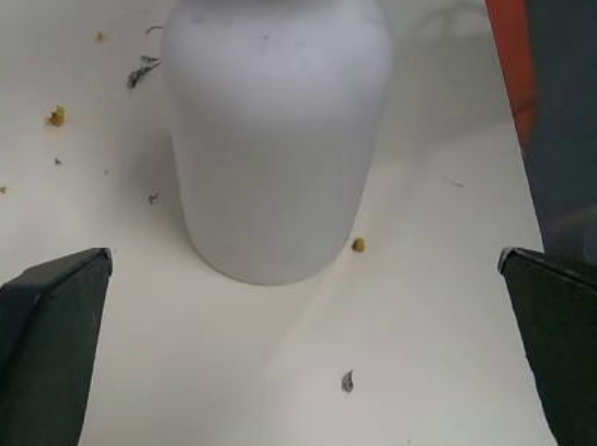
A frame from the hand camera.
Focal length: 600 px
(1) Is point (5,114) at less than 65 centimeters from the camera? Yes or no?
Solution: yes
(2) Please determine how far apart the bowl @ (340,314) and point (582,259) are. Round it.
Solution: This photo doesn't show any bowl.
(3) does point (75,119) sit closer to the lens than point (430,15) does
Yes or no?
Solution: yes
